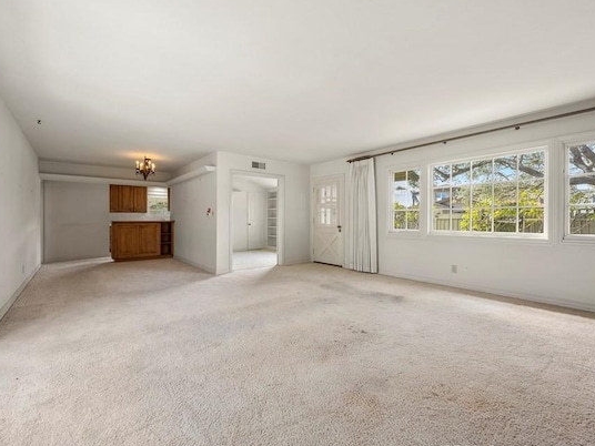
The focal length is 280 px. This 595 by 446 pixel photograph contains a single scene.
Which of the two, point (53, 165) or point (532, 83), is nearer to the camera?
point (532, 83)

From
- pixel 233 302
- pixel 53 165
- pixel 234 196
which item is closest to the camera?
pixel 233 302

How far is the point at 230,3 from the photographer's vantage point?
1854 mm

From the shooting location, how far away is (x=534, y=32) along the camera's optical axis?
2204mm

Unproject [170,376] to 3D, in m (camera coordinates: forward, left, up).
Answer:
(1.99, 0.91, -1.10)

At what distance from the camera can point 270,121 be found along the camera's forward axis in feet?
13.5

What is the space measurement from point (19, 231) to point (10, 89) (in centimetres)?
225

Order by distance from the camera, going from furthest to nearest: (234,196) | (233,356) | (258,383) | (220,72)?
(234,196) > (220,72) > (233,356) > (258,383)

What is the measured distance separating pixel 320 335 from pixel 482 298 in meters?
2.69

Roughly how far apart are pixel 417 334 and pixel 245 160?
479 centimetres

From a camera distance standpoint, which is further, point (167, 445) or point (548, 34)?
point (548, 34)

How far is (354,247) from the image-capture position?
20.2ft

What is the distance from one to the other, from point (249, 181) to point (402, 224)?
244 inches

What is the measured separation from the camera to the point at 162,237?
8.15m

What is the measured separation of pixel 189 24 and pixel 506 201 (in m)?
4.65

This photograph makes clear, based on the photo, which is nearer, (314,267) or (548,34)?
(548,34)

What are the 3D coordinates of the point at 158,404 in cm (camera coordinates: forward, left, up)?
(169, 85, -110)

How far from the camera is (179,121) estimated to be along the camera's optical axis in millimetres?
4088

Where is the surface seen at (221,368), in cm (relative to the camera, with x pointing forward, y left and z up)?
(211, 58, -110)

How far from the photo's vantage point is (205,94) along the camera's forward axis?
321 centimetres

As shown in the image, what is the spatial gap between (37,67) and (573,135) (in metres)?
6.00

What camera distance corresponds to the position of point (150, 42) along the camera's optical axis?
2232 mm

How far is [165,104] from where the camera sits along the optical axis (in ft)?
11.4
